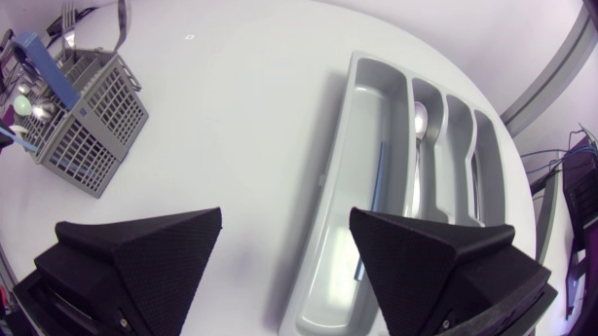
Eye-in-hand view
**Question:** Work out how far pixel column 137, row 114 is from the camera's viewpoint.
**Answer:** 9.1 inches.

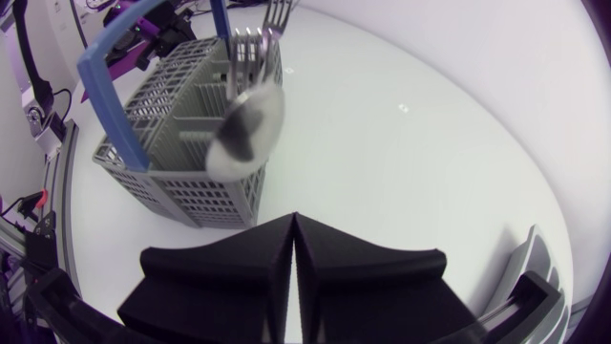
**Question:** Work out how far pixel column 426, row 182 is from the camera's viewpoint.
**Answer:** 10.4 inches.

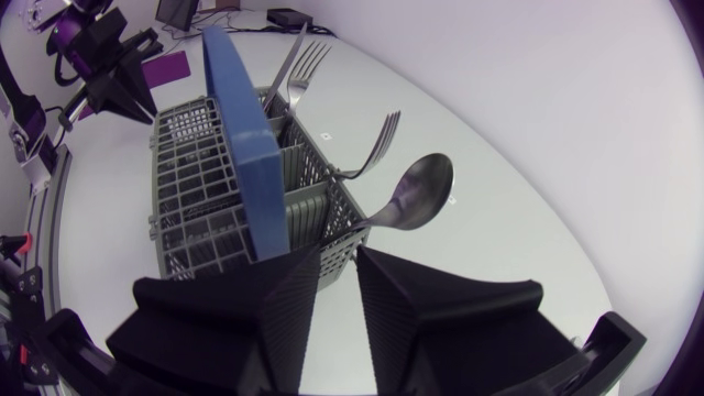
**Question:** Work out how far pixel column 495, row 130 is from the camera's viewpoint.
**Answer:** 20.7 inches.

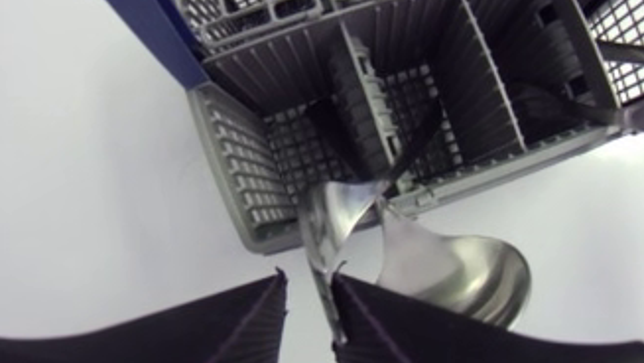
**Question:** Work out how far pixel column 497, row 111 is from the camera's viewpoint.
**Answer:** 6.6 inches.

